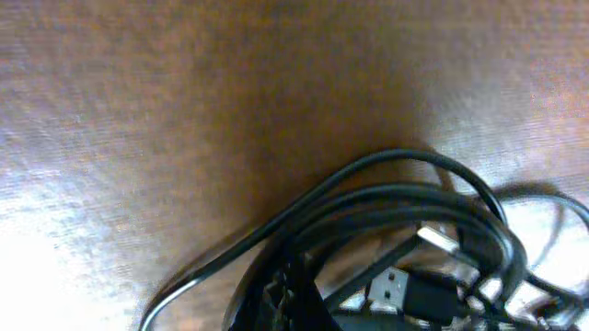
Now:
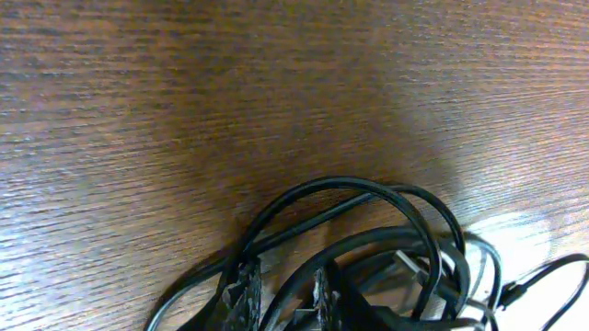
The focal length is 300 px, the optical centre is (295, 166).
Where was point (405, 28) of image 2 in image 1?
out of view
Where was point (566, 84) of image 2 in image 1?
out of view
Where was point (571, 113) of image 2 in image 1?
out of view
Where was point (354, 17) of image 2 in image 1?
out of view
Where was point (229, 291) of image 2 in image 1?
on the gripper
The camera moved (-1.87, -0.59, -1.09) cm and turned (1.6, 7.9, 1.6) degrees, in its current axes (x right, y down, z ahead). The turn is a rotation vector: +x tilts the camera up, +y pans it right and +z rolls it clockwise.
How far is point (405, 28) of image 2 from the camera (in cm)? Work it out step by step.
Same point in image 1: out of view, so can't triangulate
Depth by eye ≈ 8.3 cm
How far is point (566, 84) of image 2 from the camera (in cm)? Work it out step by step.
Same point in image 1: out of view, so can't triangulate
Depth by eye ≈ 12.4 cm
